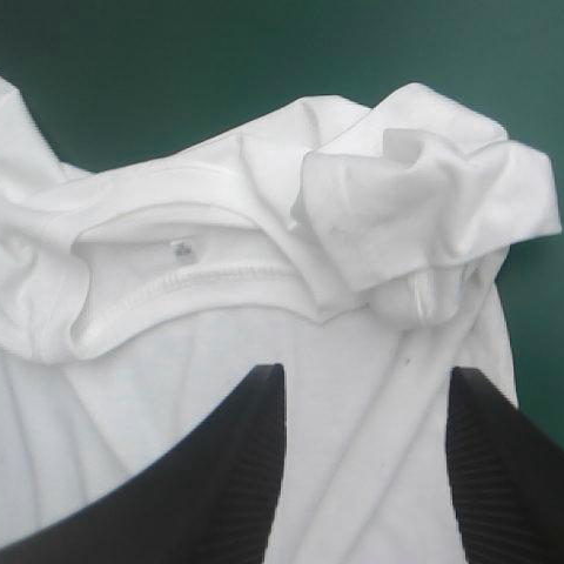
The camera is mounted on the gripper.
The approach-axis offset between the TCP and the crumpled sleeve at [431, 200] is 0.14 m.
To line the gripper up with the crumpled sleeve at [431, 200], it should move 0.03 m right and 0.01 m up.
